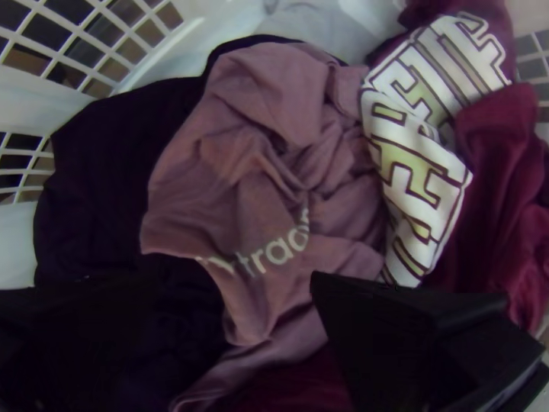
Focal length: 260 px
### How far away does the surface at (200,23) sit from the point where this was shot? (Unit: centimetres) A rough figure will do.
The depth is 18 cm.

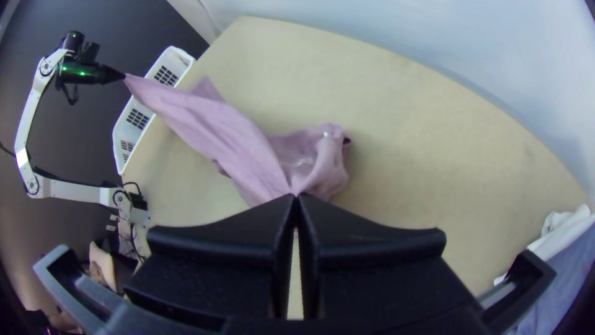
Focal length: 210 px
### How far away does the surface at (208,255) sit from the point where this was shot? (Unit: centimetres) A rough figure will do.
The depth is 4 cm.

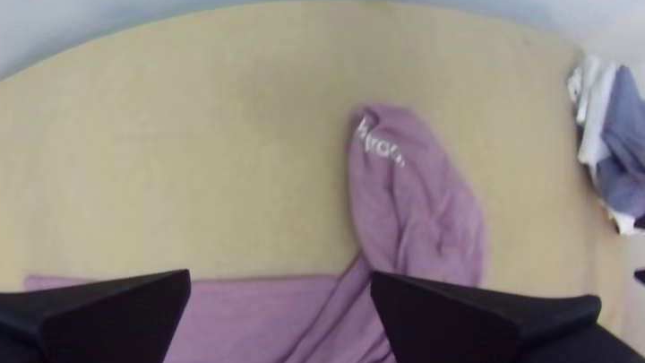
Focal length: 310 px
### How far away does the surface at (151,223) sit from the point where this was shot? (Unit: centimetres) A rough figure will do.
The depth is 25 cm.

